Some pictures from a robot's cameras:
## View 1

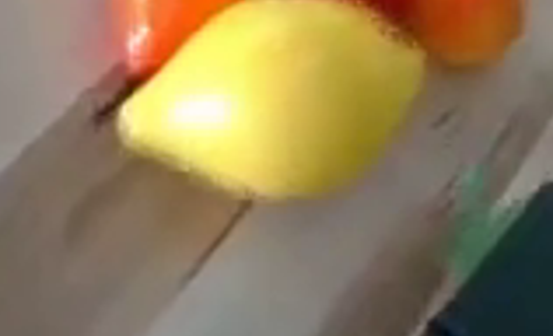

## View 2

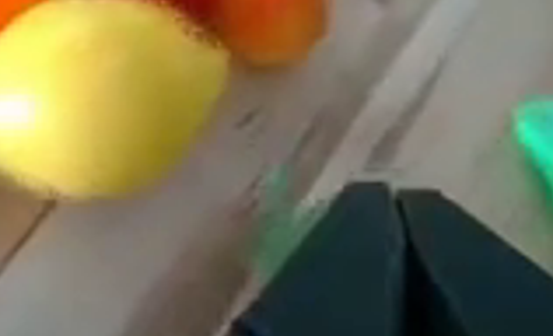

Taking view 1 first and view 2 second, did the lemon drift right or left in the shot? Left.
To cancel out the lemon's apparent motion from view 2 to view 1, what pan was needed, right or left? Right.
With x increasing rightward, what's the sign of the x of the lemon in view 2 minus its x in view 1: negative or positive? Negative.
